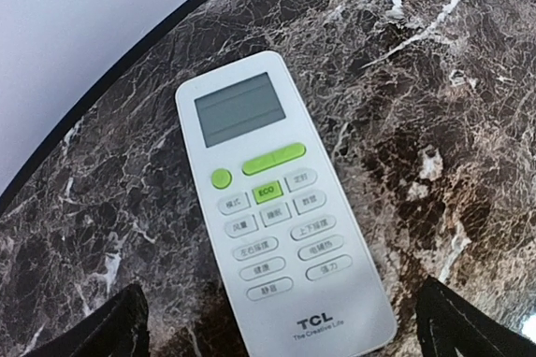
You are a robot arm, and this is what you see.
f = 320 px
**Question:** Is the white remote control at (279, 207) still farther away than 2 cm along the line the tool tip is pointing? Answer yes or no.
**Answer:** Yes

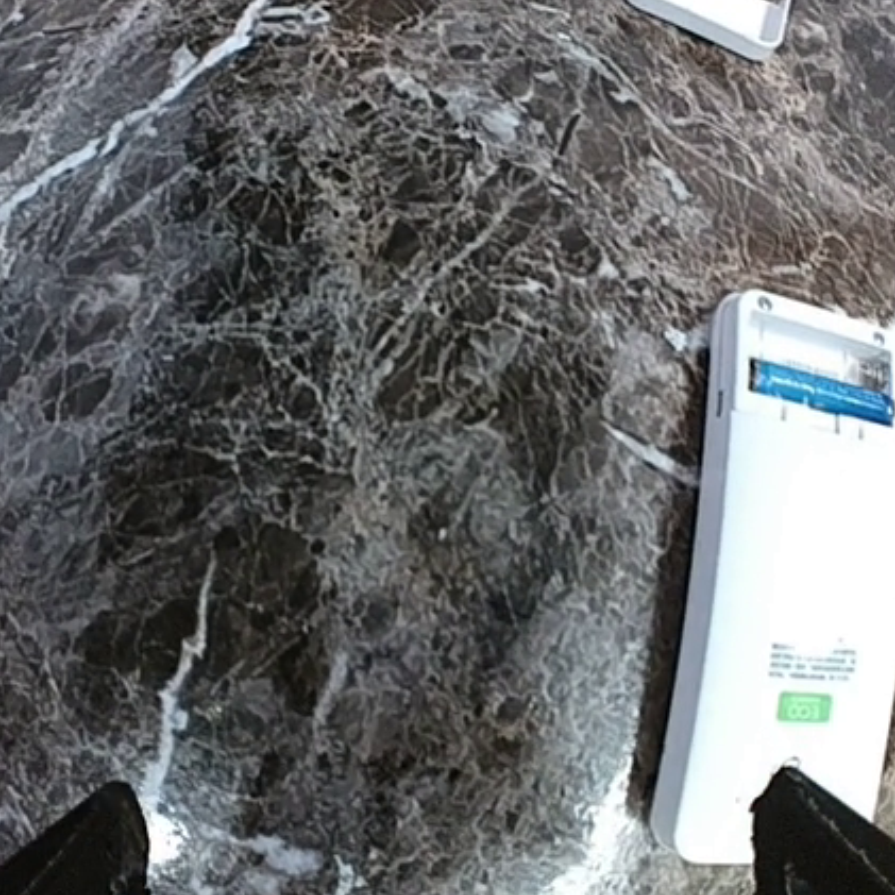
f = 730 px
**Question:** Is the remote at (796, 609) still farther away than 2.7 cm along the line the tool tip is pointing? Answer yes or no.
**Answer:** Yes

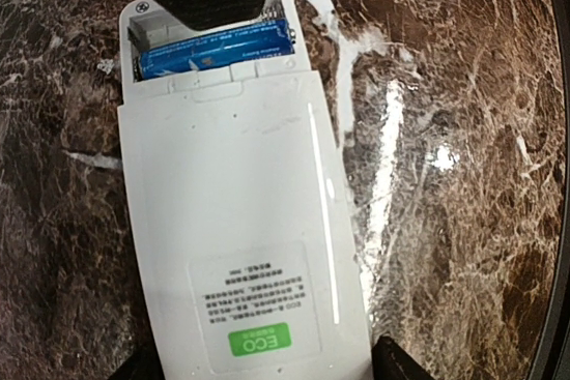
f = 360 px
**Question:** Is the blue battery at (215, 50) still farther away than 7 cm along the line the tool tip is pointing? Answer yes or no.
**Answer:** No

